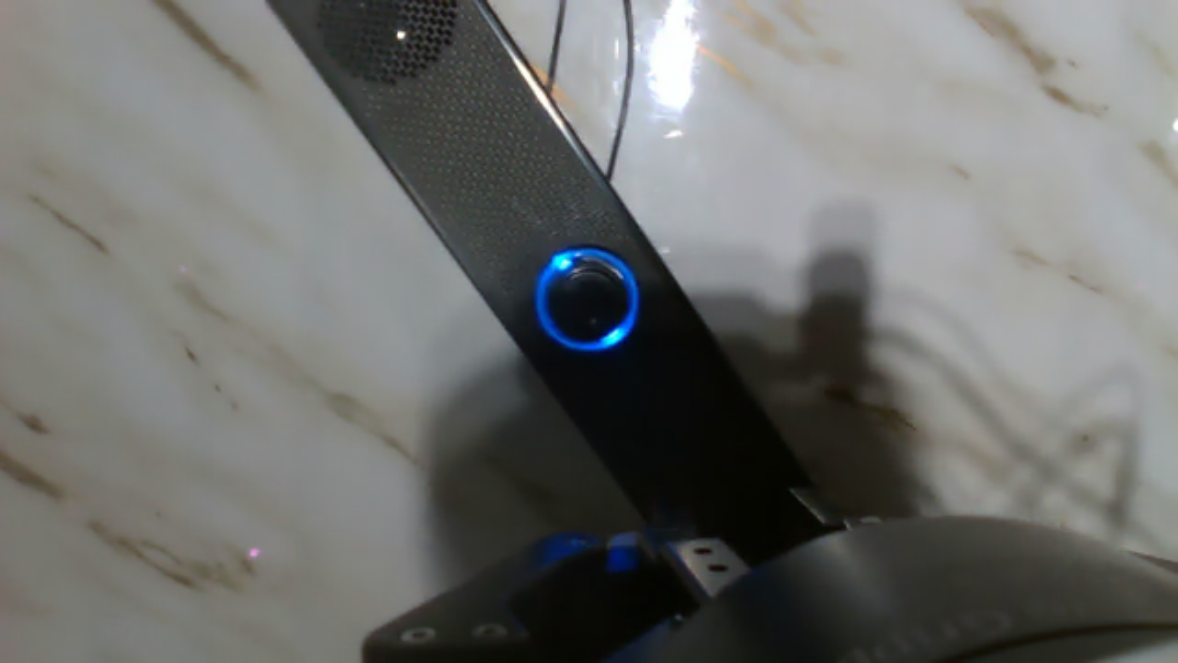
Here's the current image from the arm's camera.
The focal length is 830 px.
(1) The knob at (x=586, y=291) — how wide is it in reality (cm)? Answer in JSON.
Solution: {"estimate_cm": 3.5}
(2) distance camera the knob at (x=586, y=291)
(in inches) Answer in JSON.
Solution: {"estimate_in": 11.2}
